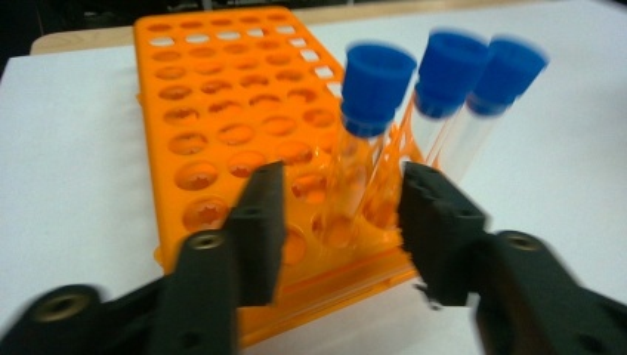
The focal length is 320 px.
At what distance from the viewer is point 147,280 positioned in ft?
0.513

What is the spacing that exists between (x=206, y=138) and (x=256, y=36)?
0.119 metres

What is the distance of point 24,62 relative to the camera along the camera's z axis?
0.906 feet

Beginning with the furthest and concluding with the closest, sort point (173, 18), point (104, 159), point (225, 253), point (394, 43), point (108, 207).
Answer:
point (394, 43) > point (173, 18) > point (104, 159) > point (108, 207) > point (225, 253)

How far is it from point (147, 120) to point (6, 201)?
3.93 inches

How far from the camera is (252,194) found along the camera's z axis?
84mm

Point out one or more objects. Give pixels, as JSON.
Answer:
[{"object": "clear test tube", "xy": [365, 148]}]

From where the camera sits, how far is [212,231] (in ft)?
0.242

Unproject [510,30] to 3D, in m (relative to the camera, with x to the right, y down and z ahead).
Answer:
(0.256, -0.192, 0.413)

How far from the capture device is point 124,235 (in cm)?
17.2

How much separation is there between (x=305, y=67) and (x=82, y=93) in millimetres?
183

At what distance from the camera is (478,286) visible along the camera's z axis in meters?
0.070

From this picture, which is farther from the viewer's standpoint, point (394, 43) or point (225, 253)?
point (394, 43)

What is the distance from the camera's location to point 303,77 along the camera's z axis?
0.202 m

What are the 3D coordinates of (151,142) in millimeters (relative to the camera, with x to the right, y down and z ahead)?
(-77, -17, 151)

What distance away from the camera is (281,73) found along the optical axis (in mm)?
204

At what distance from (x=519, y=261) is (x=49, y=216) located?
21.8 cm

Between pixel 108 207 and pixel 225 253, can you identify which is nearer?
pixel 225 253
